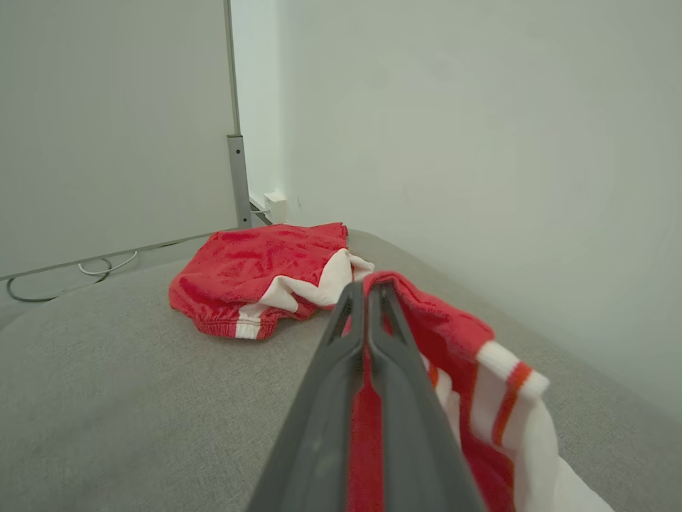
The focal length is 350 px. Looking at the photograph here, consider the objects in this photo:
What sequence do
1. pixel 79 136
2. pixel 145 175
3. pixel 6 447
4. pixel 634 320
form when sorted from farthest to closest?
pixel 145 175 > pixel 79 136 > pixel 634 320 > pixel 6 447

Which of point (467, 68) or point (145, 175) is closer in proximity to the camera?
point (467, 68)

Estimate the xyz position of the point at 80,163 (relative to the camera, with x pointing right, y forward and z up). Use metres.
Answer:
(-0.509, 0.742, 0.181)

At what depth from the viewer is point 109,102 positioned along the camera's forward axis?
0.735 m

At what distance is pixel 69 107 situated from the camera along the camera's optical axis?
705 mm

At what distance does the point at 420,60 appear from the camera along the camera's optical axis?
1.925 feet

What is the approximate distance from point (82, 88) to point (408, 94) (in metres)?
0.603

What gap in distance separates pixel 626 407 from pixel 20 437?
0.460 m

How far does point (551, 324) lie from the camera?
0.470m

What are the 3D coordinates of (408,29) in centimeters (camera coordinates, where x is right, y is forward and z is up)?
(11.3, 59.4, 37.8)

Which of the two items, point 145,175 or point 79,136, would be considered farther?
point 145,175

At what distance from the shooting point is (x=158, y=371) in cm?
32.4

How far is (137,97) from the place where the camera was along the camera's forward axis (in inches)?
29.85

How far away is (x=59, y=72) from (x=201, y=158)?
0.909 ft

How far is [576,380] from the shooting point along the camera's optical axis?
0.260 m

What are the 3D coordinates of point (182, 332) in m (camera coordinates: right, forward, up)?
(-0.161, 0.370, -0.079)

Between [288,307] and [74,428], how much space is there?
188mm

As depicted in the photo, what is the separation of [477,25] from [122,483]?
2.110ft

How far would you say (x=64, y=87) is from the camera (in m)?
0.690

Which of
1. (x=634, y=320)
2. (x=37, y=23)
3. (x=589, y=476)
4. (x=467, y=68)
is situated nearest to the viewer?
(x=589, y=476)

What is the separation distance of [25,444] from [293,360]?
0.202 meters

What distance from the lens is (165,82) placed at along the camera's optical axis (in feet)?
2.542

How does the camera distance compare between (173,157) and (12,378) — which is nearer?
(12,378)
